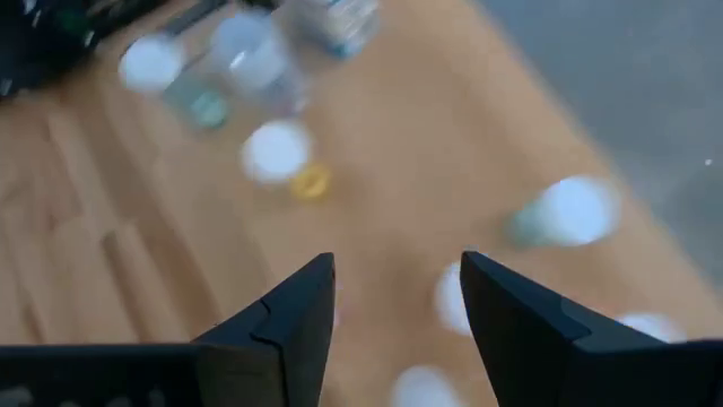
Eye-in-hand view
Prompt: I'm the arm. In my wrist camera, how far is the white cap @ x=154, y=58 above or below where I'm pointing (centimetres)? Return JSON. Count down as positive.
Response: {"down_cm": -6.1}

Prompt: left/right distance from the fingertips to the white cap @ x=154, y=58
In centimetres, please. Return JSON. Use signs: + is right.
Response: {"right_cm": -11.7}

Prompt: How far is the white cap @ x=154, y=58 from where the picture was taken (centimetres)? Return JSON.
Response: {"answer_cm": 17.8}

